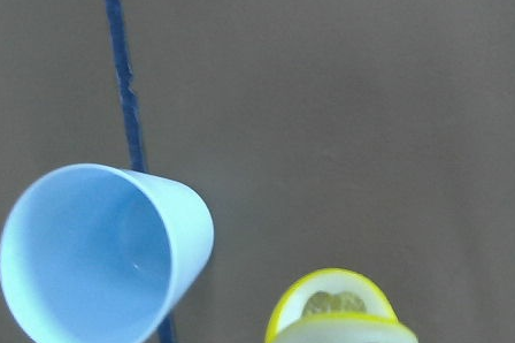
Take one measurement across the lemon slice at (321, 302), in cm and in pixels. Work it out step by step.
Physical size: about 3.1 cm
Opposite edges: (272, 314), (379, 290)
Size in pixels = sqrt((379 - 272)^2 + (314 - 290)^2) = 110 px
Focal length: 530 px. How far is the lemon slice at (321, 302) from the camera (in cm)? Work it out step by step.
Depth = focal length * physical size / size in pixels = 530 * 3.1 / 110 = 14.9 cm
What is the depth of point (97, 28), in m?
0.313
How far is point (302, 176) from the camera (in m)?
0.285
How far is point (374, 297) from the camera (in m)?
0.149
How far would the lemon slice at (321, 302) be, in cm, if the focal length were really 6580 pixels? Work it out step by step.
Depth = focal length * physical size / size in pixels = 6580 * 3.1 / 110 = 185.4 cm
